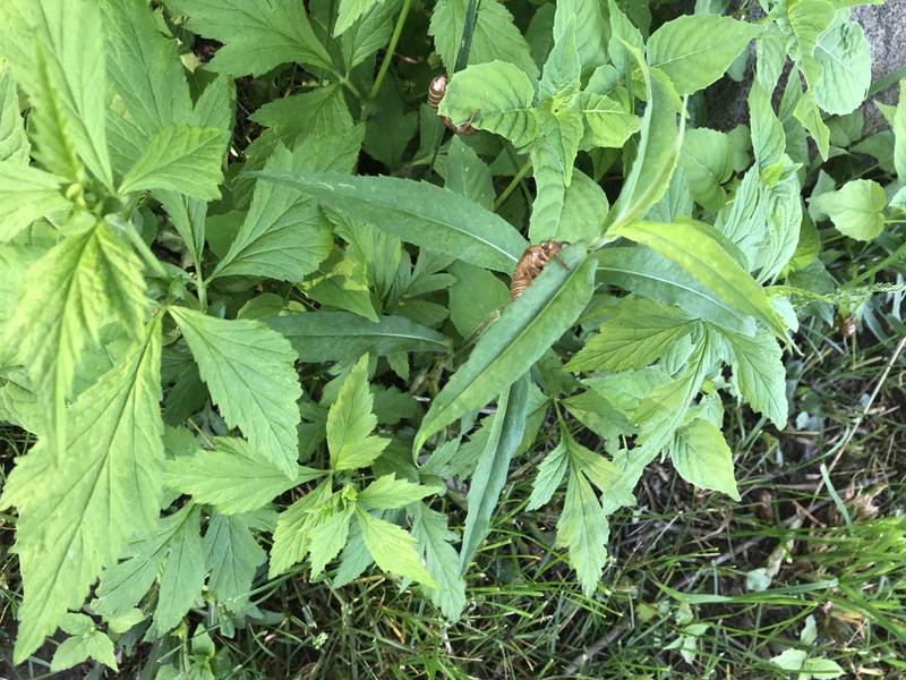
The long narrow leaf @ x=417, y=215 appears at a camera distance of 410 mm.
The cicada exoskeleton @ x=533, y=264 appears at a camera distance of 378 mm.
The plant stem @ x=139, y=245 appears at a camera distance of 345 mm.
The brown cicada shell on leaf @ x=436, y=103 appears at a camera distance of 467 mm.
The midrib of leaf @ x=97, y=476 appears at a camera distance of 359 mm.
